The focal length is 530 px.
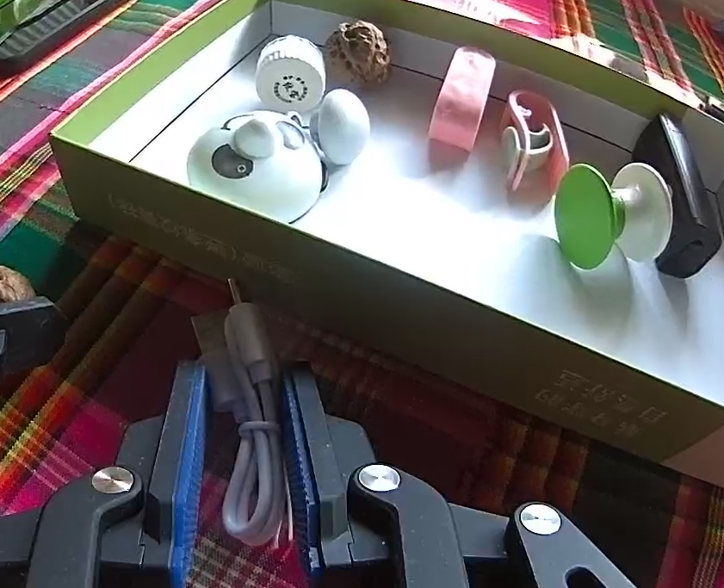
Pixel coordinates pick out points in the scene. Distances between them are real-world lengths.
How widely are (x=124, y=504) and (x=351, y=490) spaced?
0.035m

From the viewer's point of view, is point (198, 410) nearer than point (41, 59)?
Yes

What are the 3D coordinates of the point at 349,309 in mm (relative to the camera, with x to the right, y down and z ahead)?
(-3, 4, 132)

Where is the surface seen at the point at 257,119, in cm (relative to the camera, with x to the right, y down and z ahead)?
(-3.0, -5.2, 15.1)

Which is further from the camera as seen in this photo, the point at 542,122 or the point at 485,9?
the point at 485,9

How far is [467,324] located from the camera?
120mm

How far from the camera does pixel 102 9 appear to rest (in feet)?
0.778

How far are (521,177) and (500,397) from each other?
8.4cm

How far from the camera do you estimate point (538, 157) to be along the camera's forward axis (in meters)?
0.186

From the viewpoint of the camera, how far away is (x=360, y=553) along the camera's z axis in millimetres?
72

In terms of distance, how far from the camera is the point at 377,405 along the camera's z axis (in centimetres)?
13.7

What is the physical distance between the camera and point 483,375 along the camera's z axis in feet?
0.433

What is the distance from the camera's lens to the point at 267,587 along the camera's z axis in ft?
0.351

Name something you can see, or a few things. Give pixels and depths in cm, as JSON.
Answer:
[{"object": "green box", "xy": [414, 287], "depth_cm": 11.7}]

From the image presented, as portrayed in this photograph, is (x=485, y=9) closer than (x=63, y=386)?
No

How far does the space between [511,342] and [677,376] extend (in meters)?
0.082

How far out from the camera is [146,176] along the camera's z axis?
0.124 meters

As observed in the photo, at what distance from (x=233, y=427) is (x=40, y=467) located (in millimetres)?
52
